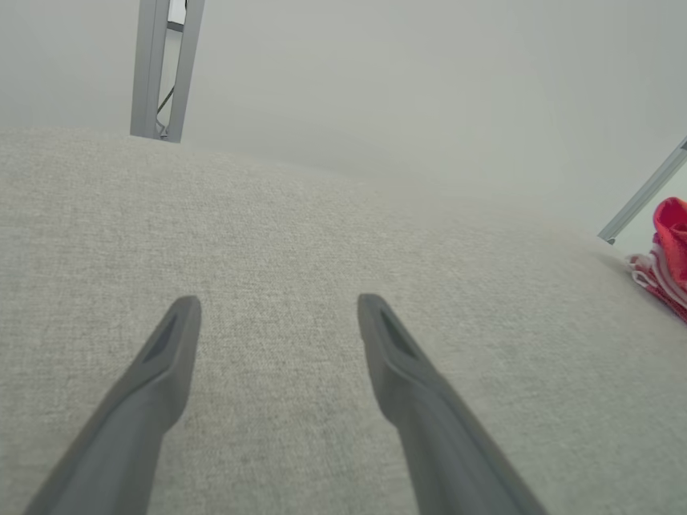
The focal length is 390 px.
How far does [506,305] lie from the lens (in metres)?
0.239

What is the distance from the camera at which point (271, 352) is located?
0.459 feet

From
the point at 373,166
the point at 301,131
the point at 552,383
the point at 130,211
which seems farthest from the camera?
the point at 373,166

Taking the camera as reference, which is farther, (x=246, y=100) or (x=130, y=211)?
(x=246, y=100)

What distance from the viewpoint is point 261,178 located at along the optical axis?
0.266 m

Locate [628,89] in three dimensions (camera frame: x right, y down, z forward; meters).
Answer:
(0.481, -0.287, 0.725)

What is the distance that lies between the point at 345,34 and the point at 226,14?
15.9 centimetres

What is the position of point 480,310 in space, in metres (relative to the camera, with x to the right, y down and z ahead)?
(0.071, 0.028, 0.223)

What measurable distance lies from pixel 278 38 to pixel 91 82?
9.53 inches

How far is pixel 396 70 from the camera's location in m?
0.590

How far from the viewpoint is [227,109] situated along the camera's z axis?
1.756 feet

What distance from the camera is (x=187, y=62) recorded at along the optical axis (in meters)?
0.477

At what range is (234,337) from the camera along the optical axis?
138mm

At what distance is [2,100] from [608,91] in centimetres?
91.5

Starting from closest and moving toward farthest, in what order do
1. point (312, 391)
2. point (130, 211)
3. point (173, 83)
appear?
point (312, 391) → point (130, 211) → point (173, 83)

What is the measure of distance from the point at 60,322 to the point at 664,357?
33.6 centimetres

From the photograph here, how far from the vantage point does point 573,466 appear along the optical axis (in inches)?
6.28

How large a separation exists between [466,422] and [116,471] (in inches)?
2.24

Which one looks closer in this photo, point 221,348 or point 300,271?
point 221,348

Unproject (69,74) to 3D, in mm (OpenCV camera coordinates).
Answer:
(-328, -221, 423)

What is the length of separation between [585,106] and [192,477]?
84.0cm

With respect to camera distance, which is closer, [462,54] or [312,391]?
[312,391]

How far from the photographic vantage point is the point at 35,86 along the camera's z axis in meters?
0.415
